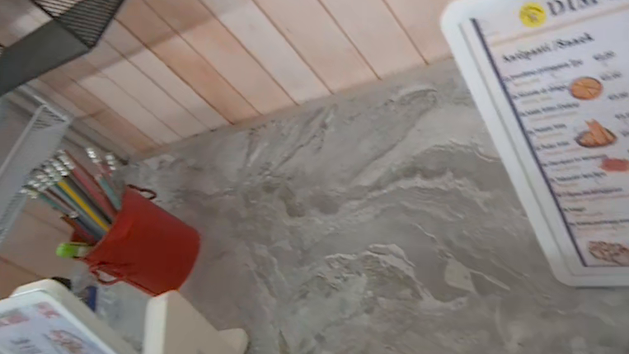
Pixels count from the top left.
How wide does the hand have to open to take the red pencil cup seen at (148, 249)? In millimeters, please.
About 107 millimeters.
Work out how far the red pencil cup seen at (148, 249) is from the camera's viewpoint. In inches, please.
About 25.2 inches.
